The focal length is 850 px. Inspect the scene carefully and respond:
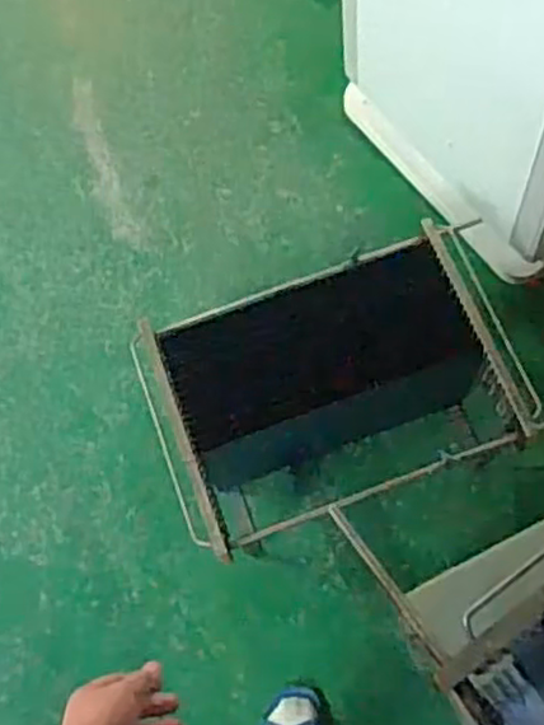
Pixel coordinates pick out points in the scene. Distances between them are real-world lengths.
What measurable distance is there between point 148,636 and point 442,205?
1.03 m

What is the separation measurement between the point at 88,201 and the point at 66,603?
85.3 cm

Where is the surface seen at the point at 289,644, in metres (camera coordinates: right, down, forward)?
(0.030, 0.488, 1.477)

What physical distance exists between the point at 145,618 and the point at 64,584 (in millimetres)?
163

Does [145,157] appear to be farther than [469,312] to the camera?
Yes

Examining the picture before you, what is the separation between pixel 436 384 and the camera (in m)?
1.50

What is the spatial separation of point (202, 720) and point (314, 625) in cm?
24.6

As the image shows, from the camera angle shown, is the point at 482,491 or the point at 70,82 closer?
the point at 482,491

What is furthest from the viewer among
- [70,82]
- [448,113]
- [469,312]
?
[70,82]

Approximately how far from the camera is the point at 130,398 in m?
1.66

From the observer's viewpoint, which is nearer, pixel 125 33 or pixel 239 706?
pixel 239 706

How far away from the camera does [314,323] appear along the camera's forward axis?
5.070ft

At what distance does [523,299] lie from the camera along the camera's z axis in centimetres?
179.1

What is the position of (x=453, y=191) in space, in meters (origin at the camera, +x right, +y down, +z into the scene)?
(0.372, -0.350, 1.738)

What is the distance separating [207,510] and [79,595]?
1.256 ft

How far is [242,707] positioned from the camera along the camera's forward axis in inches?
56.74

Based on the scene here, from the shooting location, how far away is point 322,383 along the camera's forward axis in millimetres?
1562

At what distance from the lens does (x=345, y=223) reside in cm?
177.9

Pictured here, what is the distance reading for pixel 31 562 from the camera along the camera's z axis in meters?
1.56

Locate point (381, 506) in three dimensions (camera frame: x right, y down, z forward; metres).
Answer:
(0.203, 0.266, 1.568)

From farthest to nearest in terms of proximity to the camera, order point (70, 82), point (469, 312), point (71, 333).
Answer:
point (70, 82) → point (71, 333) → point (469, 312)

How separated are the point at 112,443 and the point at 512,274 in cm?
87.5

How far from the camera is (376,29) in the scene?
159.1 cm
